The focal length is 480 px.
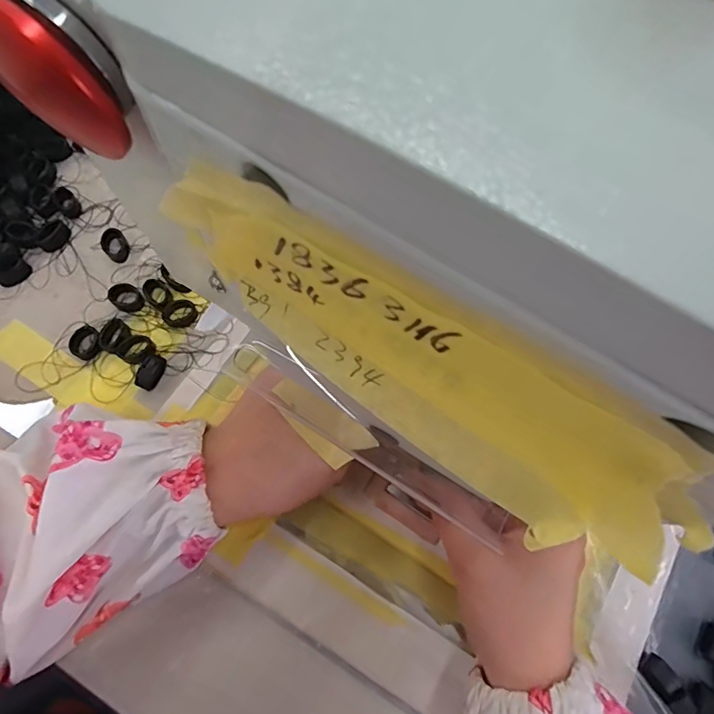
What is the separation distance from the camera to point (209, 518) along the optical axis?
22.5cm

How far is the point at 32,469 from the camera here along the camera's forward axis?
0.215 metres

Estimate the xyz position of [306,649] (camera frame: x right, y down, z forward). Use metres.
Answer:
(-0.027, 0.157, 0.256)

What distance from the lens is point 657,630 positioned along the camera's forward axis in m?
0.268

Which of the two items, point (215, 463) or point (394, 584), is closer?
point (215, 463)

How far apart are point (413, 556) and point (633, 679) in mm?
132

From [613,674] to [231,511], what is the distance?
0.224 metres

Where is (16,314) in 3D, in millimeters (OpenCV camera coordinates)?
(-213, -26, 299)

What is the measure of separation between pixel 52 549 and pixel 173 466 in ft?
0.184

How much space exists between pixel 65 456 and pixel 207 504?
66 millimetres

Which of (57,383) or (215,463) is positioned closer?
(215,463)

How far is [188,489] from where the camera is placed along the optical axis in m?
0.224

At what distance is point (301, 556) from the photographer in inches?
10.46

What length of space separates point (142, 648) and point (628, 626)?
0.880 feet

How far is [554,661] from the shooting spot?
0.670ft

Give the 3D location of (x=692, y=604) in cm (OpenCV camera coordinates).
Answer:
(19.6, 14.4, 27.9)

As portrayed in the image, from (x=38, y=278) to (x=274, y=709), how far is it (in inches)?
11.40

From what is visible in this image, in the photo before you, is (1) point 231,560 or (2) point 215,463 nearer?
(2) point 215,463

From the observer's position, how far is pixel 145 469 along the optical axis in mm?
223

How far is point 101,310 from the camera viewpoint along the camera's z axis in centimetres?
30.2

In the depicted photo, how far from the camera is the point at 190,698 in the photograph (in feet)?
0.811
